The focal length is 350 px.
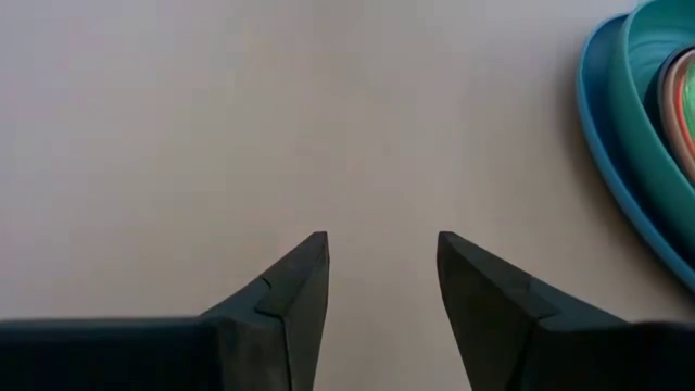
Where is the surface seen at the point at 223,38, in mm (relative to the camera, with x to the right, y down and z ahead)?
(-67, -85, 187)

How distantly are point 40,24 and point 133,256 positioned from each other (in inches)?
4.97

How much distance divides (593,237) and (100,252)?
23.7 centimetres

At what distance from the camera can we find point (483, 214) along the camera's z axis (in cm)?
18.1

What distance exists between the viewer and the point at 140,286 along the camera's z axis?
132mm

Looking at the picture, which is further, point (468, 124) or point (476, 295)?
point (468, 124)

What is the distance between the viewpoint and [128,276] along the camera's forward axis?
13.2 cm

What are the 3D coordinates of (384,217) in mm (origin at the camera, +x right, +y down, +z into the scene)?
(18, 10, 167)

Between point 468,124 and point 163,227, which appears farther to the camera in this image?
point 468,124

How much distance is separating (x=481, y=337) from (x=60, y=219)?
153mm

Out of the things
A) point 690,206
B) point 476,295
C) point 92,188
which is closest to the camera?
point 476,295

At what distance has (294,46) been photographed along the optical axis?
197 millimetres

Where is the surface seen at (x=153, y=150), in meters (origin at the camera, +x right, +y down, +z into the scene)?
(-0.085, -0.020, 0.154)

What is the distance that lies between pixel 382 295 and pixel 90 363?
0.414ft

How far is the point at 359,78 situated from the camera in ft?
0.650

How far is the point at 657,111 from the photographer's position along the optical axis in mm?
194

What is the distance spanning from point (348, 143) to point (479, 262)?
110mm

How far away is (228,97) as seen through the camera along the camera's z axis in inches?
6.82

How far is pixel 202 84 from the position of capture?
17.3cm

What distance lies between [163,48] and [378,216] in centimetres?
13.7

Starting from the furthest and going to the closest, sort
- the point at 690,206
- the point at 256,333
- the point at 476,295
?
the point at 690,206, the point at 476,295, the point at 256,333

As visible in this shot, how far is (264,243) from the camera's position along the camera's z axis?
14.9 cm

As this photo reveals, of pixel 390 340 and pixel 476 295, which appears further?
pixel 390 340
